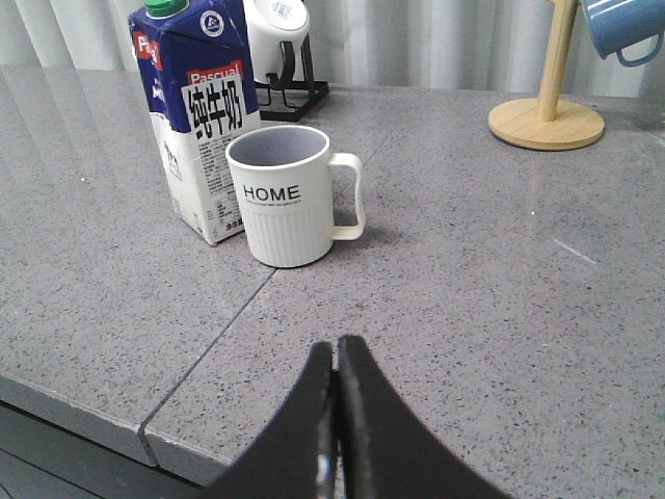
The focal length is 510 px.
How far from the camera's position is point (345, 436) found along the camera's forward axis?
9.2cm

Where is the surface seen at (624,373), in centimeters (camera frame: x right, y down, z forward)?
(18.1, 8.3, 31.6)

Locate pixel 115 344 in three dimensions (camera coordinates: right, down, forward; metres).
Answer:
(-0.154, 0.077, 0.372)

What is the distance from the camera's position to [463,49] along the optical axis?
2.432ft

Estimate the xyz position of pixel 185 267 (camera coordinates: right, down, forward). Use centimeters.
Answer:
(-12.4, 2.6, 44.3)

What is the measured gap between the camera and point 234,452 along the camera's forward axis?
29.3 centimetres

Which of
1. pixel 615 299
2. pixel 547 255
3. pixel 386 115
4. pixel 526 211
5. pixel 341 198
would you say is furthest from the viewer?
pixel 386 115

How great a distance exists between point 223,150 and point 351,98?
14.62 inches

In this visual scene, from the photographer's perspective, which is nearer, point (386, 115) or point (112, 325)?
point (112, 325)

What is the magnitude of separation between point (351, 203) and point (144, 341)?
234mm

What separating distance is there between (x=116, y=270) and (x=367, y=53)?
0.510 m

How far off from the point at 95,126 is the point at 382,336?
581mm

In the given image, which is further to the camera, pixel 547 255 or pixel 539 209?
pixel 539 209

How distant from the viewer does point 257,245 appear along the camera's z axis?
428 mm

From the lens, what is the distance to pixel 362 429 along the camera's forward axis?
0.078 metres

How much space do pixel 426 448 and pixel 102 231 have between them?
494 mm

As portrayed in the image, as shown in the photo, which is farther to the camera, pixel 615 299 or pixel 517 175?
pixel 517 175

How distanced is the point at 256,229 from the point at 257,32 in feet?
1.020

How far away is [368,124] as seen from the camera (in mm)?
672

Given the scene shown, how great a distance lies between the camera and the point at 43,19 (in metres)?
1.047

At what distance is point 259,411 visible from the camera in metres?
0.314

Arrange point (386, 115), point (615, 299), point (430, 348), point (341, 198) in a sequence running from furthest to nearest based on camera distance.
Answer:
point (386, 115) > point (341, 198) > point (615, 299) > point (430, 348)

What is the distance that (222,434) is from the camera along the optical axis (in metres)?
0.303
